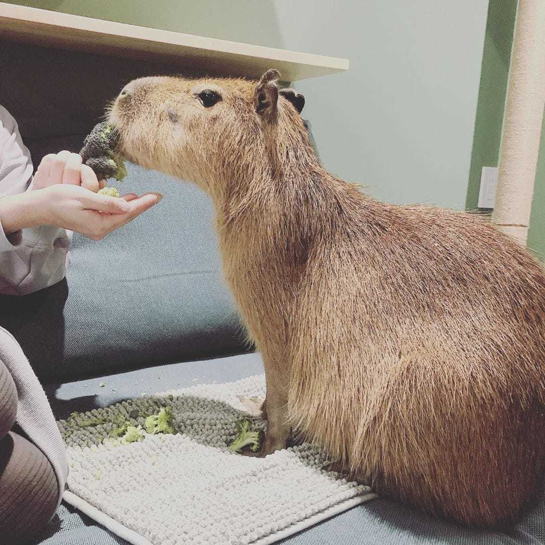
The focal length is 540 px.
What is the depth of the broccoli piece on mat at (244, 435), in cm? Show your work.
Endpoints: (242, 419), (242, 452)
Actual size: about 6.9 cm
Size in pixels = 452 - 419 = 33 px
Distance from the camera = focal length * actual size / size in pixels = 540 * 6.9 / 33 = 112.9 cm
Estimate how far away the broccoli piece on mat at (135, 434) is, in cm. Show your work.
Endpoints: (123, 435), (145, 435)
Actual size: about 4.7 cm
Size in pixels = 145 - 123 = 22 px
Distance from the camera = focal length * actual size / size in pixels = 540 * 4.7 / 22 = 115.4 cm
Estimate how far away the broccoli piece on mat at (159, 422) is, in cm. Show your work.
Endpoints: (144, 424), (173, 424)
Actual size: about 6.5 cm
Size in pixels = 173 - 144 = 29 px
Distance from the camera = focal length * actual size / size in pixels = 540 * 6.5 / 29 = 121.0 cm
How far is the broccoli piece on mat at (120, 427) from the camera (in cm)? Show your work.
Endpoints: (125, 417), (113, 438)
Actual size: about 5.3 cm
Size in pixels = sqrt((125 - 113)^2 + (438 - 417)^2) = 24 px
Distance from the camera = focal length * actual size / size in pixels = 540 * 5.3 / 24 = 119.2 cm
